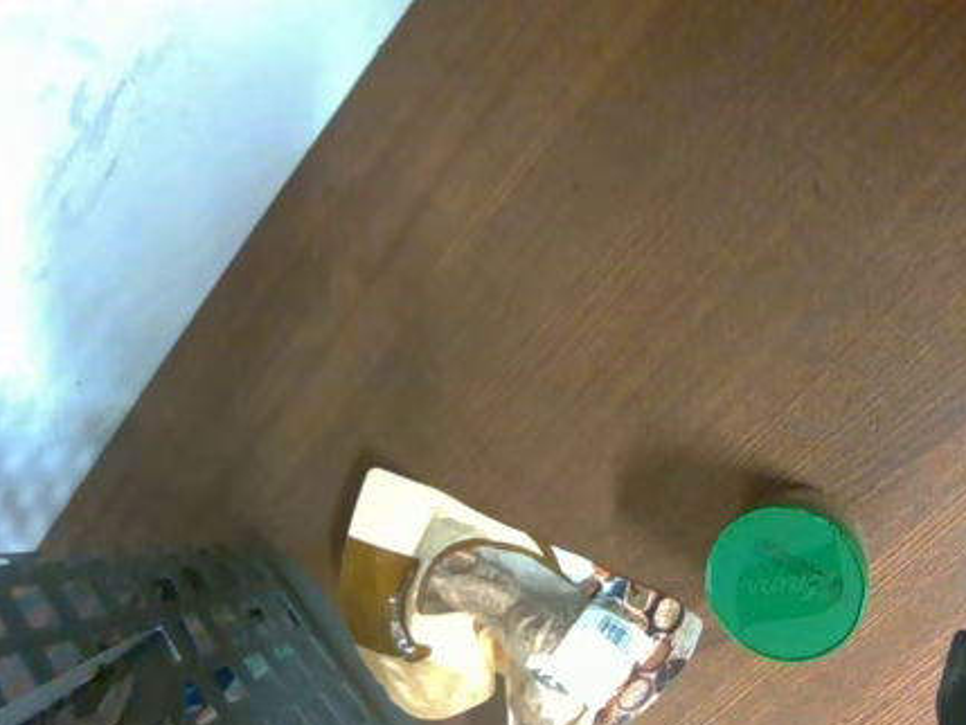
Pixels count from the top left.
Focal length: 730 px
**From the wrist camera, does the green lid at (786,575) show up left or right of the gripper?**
right

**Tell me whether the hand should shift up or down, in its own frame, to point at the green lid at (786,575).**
down

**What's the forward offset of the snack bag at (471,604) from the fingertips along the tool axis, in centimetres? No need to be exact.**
26 cm

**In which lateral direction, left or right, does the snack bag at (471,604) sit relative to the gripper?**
left

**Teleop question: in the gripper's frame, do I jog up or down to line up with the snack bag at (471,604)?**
down

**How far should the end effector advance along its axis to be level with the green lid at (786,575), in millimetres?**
177 mm

